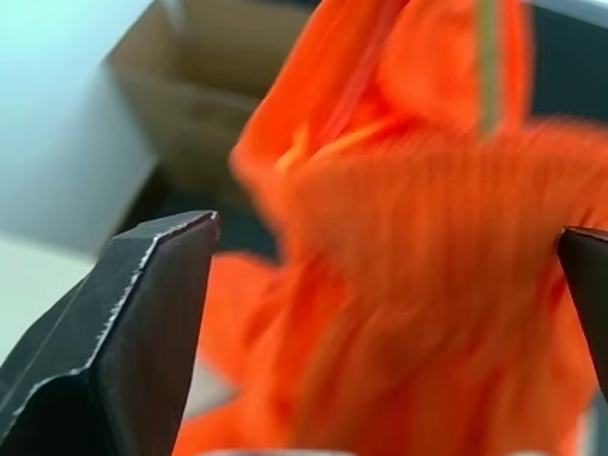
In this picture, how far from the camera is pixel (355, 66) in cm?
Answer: approximately 11.4 centimeters
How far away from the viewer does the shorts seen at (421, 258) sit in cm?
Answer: approximately 9.8 centimeters
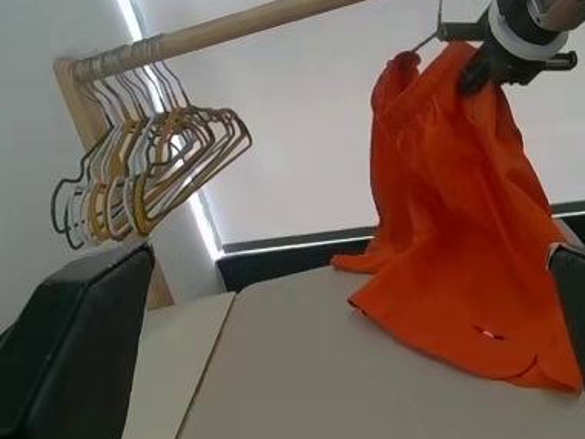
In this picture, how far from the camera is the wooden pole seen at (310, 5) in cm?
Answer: approximately 65.0 centimeters
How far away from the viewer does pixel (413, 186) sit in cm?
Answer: approximately 59.4 centimeters
